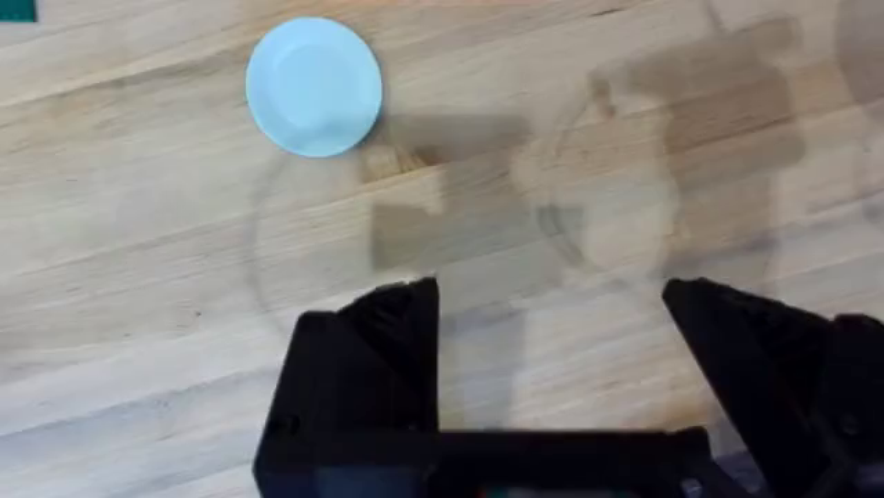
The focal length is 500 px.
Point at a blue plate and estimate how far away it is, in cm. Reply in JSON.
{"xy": [314, 86], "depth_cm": 43.2}
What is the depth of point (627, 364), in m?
0.494
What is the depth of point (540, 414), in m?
0.496
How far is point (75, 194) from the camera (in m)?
0.438
